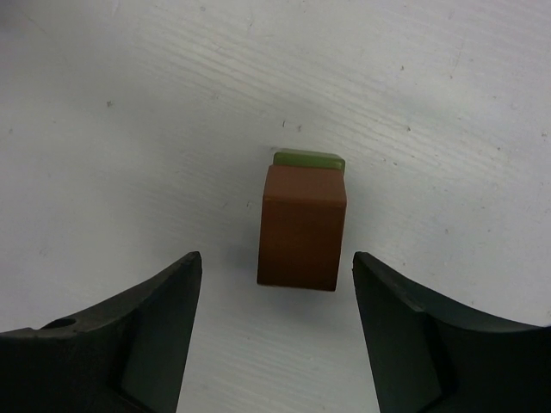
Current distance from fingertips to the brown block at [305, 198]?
That's about 40 mm.
